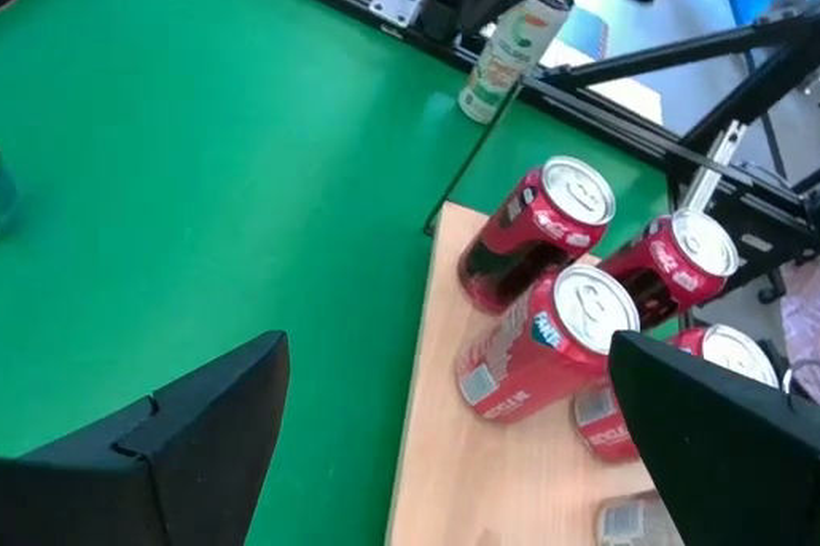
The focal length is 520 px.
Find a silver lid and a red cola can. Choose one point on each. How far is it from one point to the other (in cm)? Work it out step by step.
Silver lid: at (580, 193), depth ≈ 33.6 cm
Red cola can: at (545, 228), depth ≈ 33.2 cm
Difference across the image ≈ 3.4 cm
Depth difference = 33.6 - 33.2 = 0.4 cm
Total distance = sqrt(difference across the image^2 + depth difference^2) = sqrt(3.4^2 + 0.4^2) = 3.4 cm
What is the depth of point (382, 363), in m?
0.407
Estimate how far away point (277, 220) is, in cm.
44.0
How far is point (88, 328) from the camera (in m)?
0.344
